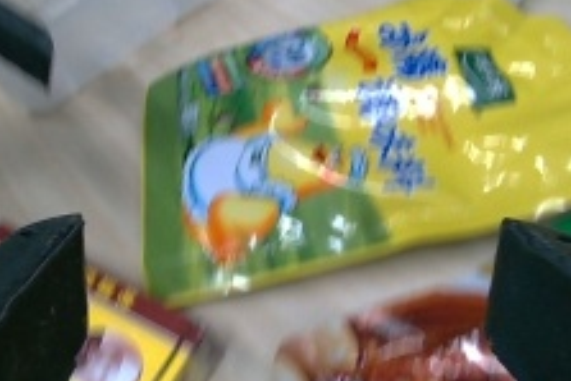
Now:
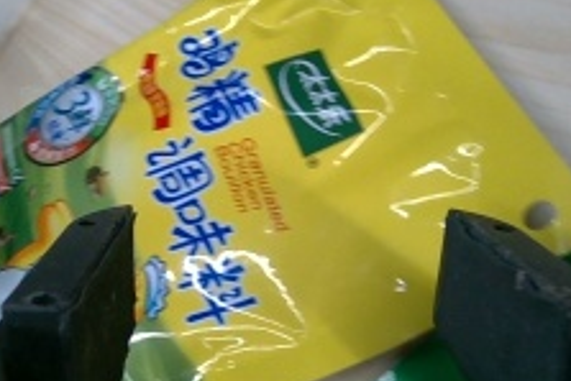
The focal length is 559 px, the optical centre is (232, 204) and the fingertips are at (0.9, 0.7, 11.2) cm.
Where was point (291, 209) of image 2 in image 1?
[460, 134]
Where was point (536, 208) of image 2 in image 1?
out of view
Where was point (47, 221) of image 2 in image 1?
[270, 110]
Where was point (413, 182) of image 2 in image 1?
[557, 129]
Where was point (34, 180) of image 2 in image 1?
[258, 85]
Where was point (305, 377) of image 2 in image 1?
[472, 229]
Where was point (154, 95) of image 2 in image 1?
[362, 50]
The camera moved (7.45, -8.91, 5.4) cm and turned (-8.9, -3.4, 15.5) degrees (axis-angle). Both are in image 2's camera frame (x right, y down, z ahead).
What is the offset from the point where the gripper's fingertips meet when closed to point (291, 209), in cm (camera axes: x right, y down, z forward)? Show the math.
Match in image 1: (460, 134)
Lens distortion: small
With the camera's turn undone = (460, 134) rotated by (8.9, 3.4, -15.5) degrees = (469, -27)
Parallax in y = -27 - 209 = -236 px
Pixels from centre = -27 - 204 = -231 px
Depth = (focal length * move down - pixels from centre * move ahead) / parallax = (559 * (-8.91) - (-231) * 5.4) / (-236) = (-4980.69 - (-1247.4)) / (-236) = -3733.29 / (-236) = 15.8 cm
Right of the camera = (x - centre x) * depth / focal length = (291 - 232) * 15.8 / 559 = 1.7 cm
Down from the camera = (y - centre y) * depth / focal length = (209 - 204) * 15.8 / 559 = 0.1 cm
From the fingertips = (right, down, depth) - fingertips = (1.7, 0.1, 15.8) - (0.9, 0.7, 11.2) = (0.8, -0.6, 4.6) cm
Would the fingertips close on that exact spot? no
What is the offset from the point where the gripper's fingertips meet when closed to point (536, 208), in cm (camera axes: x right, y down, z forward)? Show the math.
Match in image 1: out of view, so can't triangulate
Estimated depth ~ 12.1 cm
Right of the camera = (x - centre x) * depth / focal length = (536 - 232) * 12.1 / 559 = 6.6 cm
Down from the camera = (y - centre y) * depth / focal length = (208 - 204) * 12.1 / 559 = 0.1 cm
From the fingertips = (right, down, depth) - fingertips = (6.6, 0.1, 12.1) - (0.9, 0.7, 11.2) = (5.7, -0.6, 0.9) cm
Would the fingertips close on that exact spot? no
